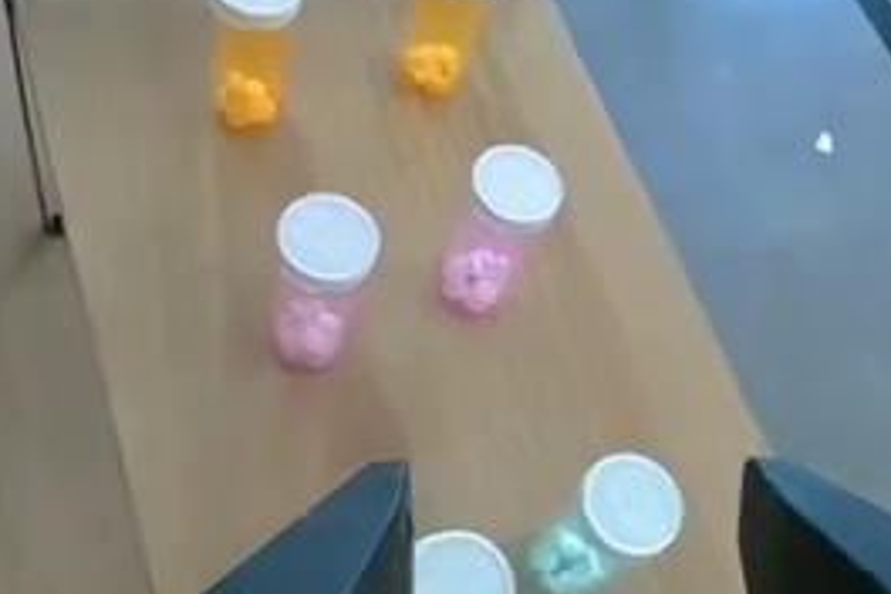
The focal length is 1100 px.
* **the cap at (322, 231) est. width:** 2.6 cm
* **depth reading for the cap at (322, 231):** 28.5 cm
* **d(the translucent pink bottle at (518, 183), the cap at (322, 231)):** 5.9 cm
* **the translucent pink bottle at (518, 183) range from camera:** 30.9 cm
